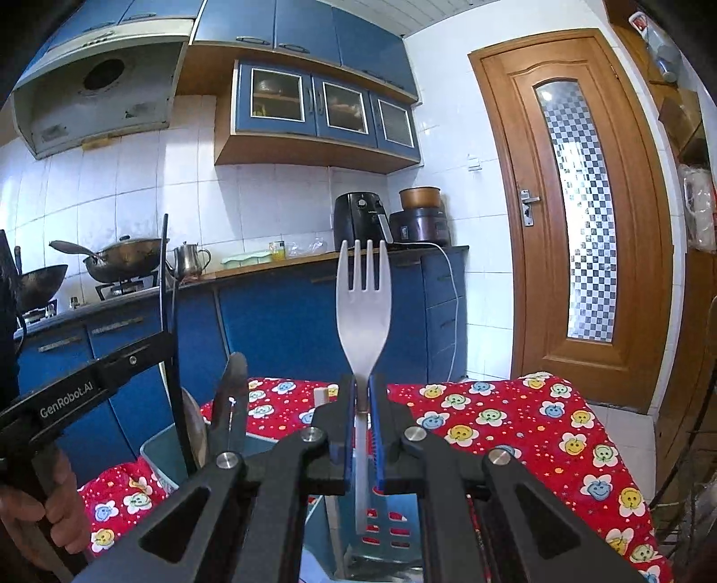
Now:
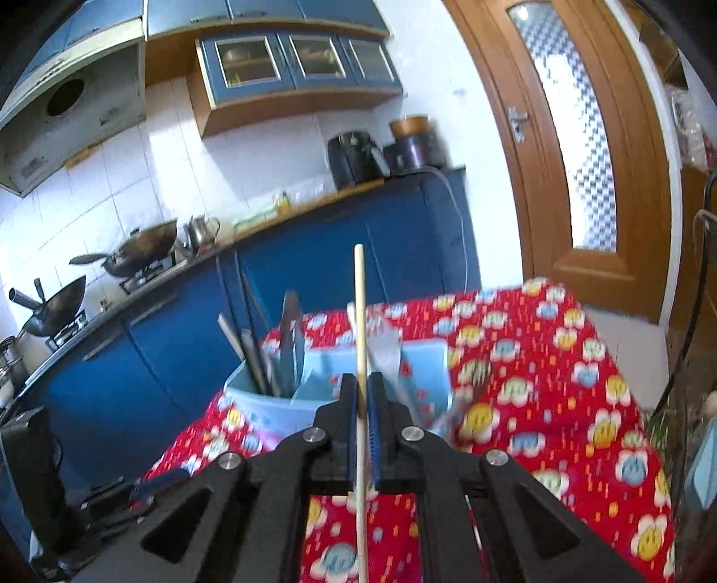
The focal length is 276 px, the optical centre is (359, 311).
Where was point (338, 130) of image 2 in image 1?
[348, 188]
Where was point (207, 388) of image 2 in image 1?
[158, 424]
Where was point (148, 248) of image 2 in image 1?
[131, 259]
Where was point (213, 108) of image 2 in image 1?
[232, 133]
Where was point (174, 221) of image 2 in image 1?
[164, 240]
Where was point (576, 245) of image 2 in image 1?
[571, 336]
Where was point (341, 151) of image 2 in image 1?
[347, 210]
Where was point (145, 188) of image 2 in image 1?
[148, 198]
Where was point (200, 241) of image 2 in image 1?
[188, 269]
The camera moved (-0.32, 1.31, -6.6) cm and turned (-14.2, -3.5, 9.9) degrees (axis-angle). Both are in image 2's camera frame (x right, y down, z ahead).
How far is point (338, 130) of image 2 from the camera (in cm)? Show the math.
Same point in image 1: (348, 188)
Lens distortion: too large to triangulate
Depth: about 134.8 cm
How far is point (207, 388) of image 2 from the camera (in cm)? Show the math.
Same point in image 1: (158, 424)
Lens distortion: too large to triangulate
Depth: about 71.0 cm
